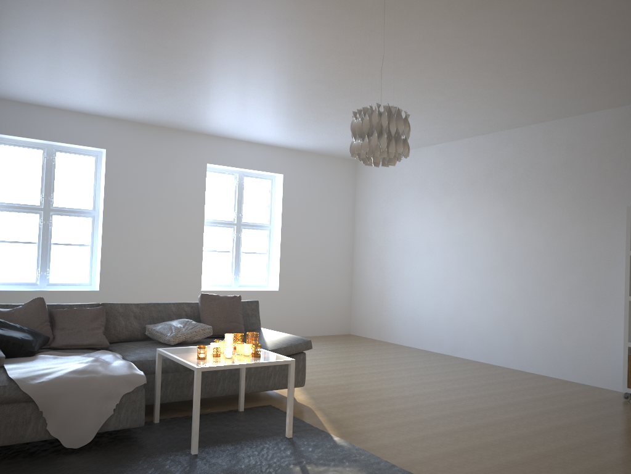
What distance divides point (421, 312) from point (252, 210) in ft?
9.32

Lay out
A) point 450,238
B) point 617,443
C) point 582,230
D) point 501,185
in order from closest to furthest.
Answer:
point 617,443 < point 582,230 < point 501,185 < point 450,238

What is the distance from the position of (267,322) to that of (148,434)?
14.6 ft

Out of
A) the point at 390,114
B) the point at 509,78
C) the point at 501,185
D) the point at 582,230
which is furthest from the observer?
the point at 501,185

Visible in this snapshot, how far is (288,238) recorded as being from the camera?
811cm

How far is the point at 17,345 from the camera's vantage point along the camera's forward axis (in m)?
3.51

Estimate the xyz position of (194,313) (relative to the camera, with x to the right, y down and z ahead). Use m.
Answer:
(-1.08, 0.60, 4.86)

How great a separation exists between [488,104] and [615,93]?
3.69 feet

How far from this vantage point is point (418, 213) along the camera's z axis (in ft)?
25.1

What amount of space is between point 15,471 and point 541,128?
5.80m

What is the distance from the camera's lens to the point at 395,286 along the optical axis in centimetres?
795

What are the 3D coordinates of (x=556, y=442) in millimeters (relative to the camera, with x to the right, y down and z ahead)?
(1609, 1312, 3654)

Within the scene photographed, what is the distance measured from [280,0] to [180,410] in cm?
294

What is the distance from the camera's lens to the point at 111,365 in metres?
3.48

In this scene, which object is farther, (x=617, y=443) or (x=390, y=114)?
(x=617, y=443)

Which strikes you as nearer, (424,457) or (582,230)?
(424,457)

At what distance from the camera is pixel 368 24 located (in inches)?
148

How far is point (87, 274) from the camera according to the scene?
6760mm

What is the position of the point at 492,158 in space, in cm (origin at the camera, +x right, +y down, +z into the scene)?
(215, -106, 666)

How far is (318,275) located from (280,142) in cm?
212

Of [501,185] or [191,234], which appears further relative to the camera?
[191,234]

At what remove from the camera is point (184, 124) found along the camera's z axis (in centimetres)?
684

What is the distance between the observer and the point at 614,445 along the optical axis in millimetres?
3625
